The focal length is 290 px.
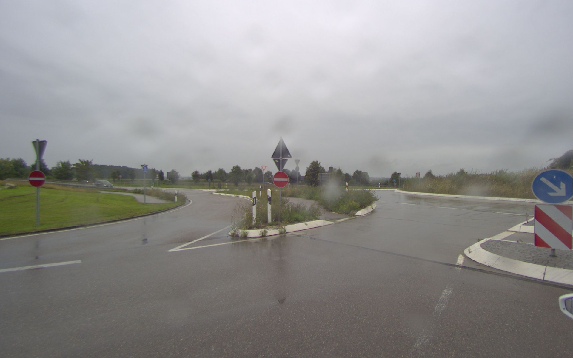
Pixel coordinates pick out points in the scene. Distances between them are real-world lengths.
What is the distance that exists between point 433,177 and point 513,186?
1155 inches

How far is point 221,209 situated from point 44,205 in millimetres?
9712

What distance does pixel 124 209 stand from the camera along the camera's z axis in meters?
17.1

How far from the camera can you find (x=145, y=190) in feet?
122

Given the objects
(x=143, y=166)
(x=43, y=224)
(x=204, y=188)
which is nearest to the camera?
(x=43, y=224)

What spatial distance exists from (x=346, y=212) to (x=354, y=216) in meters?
0.39

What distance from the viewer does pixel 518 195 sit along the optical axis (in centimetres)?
553

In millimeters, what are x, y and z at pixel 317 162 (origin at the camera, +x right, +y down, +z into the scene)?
(6026, -3744, 60275)

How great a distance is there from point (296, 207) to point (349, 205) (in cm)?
317

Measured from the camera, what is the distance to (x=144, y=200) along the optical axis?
80.5 ft

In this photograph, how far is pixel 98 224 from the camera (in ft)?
35.3

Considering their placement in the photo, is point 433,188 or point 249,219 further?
point 433,188

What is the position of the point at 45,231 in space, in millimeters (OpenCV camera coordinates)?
(-7408, 1489, 8943)

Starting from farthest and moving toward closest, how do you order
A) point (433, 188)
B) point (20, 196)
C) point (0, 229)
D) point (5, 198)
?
point (433, 188) → point (20, 196) → point (5, 198) → point (0, 229)

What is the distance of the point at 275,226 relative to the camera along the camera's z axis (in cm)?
907

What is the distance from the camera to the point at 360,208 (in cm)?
1378

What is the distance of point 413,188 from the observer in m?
30.8

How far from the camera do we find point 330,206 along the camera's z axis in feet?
47.0

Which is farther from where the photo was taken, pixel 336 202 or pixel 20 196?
pixel 20 196

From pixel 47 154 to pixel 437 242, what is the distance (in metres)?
13.1

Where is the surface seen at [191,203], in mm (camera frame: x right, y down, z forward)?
(-8307, 1809, 25062)

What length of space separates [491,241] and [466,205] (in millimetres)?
783

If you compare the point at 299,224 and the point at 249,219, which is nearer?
the point at 249,219
